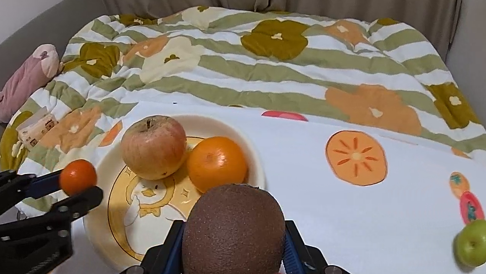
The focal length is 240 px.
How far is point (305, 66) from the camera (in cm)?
67.3
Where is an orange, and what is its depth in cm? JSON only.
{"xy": [216, 161], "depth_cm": 21.4}
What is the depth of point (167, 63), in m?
0.78
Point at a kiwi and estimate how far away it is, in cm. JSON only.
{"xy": [234, 230], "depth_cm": 9.4}
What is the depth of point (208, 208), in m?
0.10
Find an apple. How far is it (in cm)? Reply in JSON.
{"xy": [153, 145], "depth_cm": 21.7}
